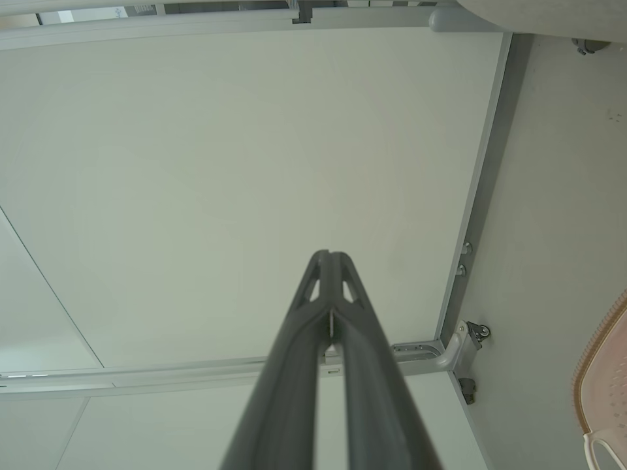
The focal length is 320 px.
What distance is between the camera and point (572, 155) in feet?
1.867

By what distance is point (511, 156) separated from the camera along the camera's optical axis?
74.9 cm

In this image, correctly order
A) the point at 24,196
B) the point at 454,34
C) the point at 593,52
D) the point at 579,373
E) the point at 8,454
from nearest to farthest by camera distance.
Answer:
the point at 579,373 → the point at 593,52 → the point at 454,34 → the point at 24,196 → the point at 8,454

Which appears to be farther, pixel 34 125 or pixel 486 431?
pixel 486 431

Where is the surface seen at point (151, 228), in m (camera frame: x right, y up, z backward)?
(-0.415, 0.016, -0.823)

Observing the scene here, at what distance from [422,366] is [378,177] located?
622mm

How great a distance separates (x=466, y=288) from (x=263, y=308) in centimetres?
64.7

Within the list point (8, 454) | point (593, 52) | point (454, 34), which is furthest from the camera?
point (8, 454)

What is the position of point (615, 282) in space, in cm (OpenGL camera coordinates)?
(50.0, -7.9, -50.5)

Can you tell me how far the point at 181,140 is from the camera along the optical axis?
711mm

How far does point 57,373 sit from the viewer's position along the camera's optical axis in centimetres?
110.3

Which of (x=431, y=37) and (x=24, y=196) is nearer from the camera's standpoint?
(x=431, y=37)

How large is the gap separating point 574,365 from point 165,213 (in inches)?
37.68

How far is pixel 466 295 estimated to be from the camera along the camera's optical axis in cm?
102.4

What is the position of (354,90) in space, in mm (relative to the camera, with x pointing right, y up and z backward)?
(88, 306, -672)

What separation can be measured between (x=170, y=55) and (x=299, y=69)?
254 millimetres

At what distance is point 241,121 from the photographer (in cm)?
69.7

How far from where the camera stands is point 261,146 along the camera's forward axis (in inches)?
28.62

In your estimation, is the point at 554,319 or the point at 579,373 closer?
the point at 579,373

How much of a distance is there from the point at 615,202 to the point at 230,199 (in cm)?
75.6

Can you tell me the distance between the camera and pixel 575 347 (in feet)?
1.961

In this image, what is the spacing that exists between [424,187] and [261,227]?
0.430 metres

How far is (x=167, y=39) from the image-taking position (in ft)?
2.001
